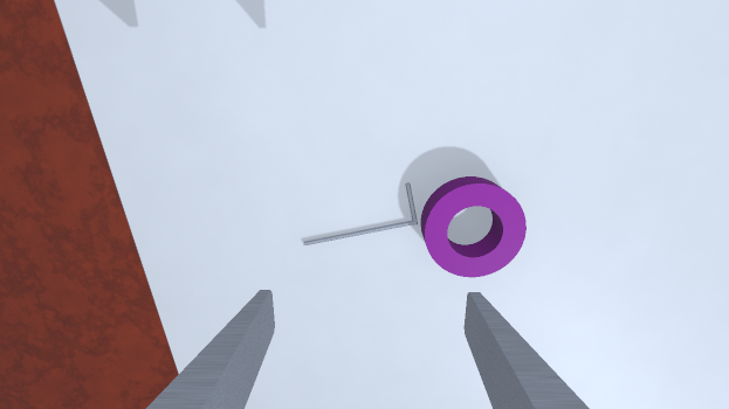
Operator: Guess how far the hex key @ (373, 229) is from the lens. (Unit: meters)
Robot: The hex key @ (373, 229) sits about 0.220 meters away.
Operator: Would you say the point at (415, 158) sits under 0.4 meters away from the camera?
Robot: yes
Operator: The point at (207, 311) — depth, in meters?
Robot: Roughly 0.244 meters.
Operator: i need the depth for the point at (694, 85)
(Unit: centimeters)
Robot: Around 19.2 centimeters.
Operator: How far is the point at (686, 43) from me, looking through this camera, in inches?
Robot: The camera is 7.3 inches from the point at (686, 43).
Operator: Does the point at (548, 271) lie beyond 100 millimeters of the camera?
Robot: yes
